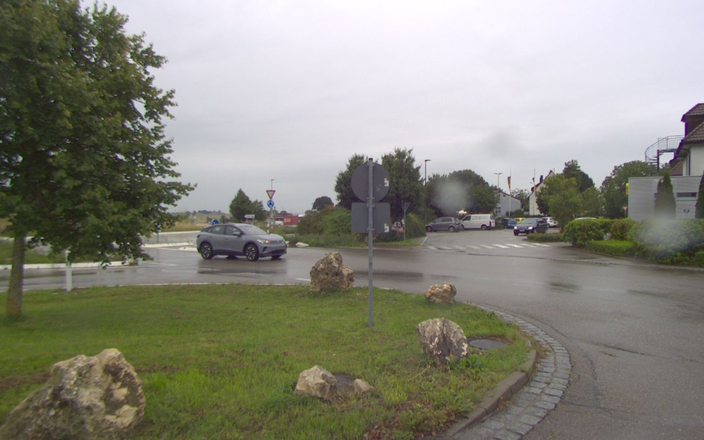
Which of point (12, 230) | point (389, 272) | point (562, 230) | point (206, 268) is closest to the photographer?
point (12, 230)

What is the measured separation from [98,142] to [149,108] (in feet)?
4.83

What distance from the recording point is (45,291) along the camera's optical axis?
12.7m

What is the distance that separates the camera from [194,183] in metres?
8.92

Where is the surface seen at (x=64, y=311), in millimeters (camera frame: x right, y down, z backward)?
(-5373, 1642, -8723)

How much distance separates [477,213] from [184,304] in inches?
2026

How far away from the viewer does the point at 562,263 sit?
16.6m

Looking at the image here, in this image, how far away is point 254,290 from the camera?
37.3ft

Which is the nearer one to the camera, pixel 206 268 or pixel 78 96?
pixel 78 96

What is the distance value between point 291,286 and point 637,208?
89.7ft

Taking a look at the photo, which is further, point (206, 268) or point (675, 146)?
point (675, 146)

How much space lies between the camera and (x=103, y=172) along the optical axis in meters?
7.61

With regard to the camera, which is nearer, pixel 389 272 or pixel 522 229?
pixel 389 272

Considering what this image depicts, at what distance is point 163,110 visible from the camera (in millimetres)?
8537

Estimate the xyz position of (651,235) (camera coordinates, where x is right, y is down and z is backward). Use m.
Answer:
(11.83, 0.61, -17.90)

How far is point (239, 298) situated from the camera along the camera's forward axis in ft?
34.1

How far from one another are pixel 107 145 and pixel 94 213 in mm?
1502

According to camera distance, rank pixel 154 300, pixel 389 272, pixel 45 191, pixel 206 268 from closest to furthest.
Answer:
pixel 45 191 < pixel 154 300 < pixel 389 272 < pixel 206 268

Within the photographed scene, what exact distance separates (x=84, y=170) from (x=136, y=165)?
1849 mm

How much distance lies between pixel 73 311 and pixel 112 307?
78 cm

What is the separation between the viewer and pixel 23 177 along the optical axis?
739 centimetres

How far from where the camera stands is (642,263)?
55.5ft

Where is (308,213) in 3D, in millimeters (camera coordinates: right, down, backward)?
(-3940, -576, -42310)
